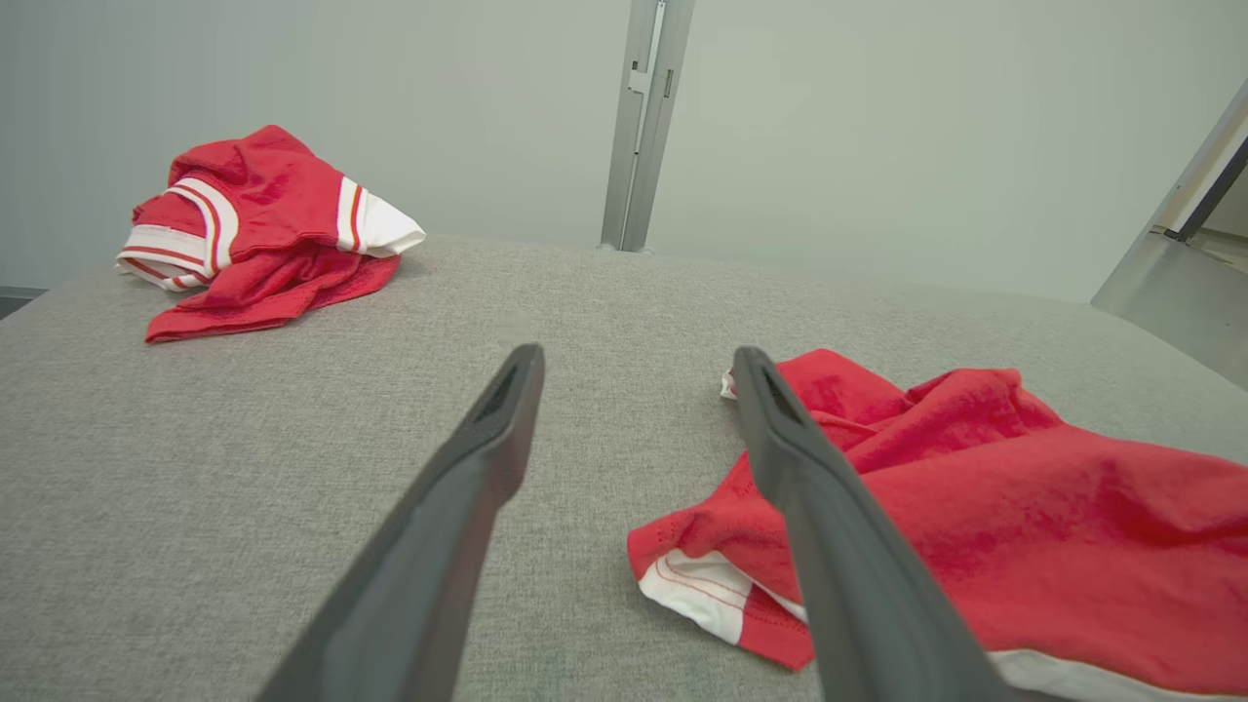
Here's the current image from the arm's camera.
What's the range from the camera to the striped garment, in centimeters?
29.4 cm
I'm about to grab the striped garment. How wide is it, in centimeters?
15.3 cm
